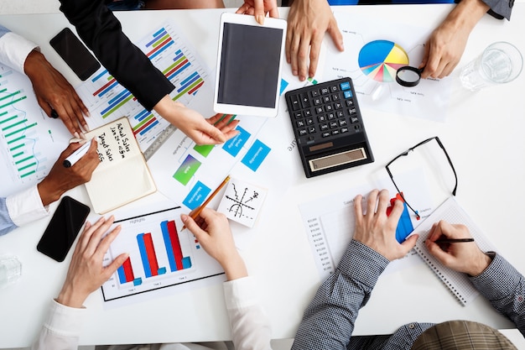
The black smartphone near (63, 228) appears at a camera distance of 120.5 centimetres.
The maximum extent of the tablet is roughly 20.4 centimetres.
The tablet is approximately 13.1 centimetres in width.
